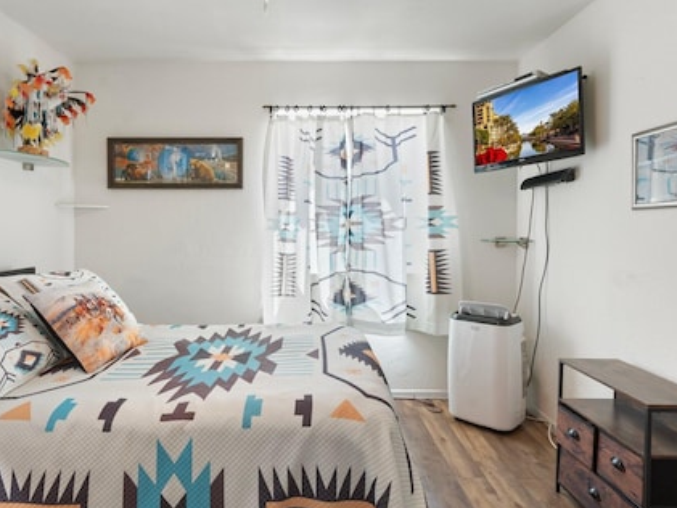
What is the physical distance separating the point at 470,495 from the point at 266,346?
1258 millimetres

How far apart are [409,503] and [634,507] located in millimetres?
1024

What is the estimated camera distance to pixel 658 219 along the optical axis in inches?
79.4

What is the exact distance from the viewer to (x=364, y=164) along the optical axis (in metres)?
3.09

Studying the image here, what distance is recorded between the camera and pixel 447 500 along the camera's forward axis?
208 centimetres

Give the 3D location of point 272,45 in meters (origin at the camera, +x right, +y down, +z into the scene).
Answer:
(-0.47, -1.46, 2.77)

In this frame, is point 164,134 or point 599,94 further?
point 164,134

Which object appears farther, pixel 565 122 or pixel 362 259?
pixel 362 259

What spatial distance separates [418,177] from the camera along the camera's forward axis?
3.14m

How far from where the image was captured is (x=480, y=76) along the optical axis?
3189mm

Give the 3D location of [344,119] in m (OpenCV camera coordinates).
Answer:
(0.03, -1.03, 3.08)

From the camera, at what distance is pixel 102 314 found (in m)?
1.82

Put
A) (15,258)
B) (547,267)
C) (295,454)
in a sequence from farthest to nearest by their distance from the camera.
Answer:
(547,267)
(15,258)
(295,454)

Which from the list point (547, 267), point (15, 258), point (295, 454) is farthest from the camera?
point (547, 267)

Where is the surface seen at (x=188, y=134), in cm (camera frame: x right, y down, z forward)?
(-116, -92, 301)

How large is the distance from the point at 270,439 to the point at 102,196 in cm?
255

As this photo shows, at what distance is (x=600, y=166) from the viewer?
2.38 meters

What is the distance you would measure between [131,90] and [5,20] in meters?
0.84

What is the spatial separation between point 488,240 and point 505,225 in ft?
0.66

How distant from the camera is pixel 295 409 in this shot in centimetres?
135

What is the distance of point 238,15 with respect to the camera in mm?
2328

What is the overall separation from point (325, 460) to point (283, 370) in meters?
0.46

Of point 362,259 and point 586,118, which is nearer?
point 586,118
